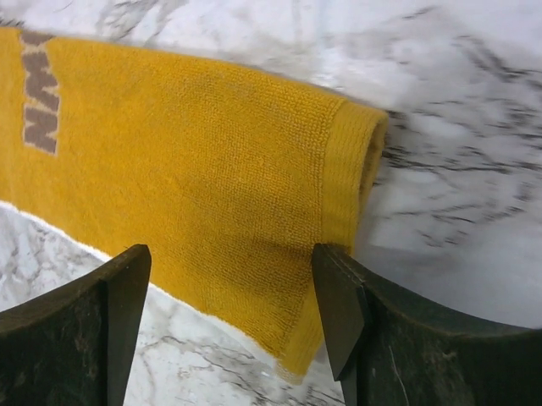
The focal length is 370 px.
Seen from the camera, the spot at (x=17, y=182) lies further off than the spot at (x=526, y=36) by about 15 cm.
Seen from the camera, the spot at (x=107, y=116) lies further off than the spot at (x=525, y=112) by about 8 cm.
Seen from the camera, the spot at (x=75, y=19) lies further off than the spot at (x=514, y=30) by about 9 cm.
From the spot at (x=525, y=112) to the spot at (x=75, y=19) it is 23 cm.
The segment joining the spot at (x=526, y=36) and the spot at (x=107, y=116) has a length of 19 cm.
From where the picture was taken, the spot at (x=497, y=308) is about 13 cm away.
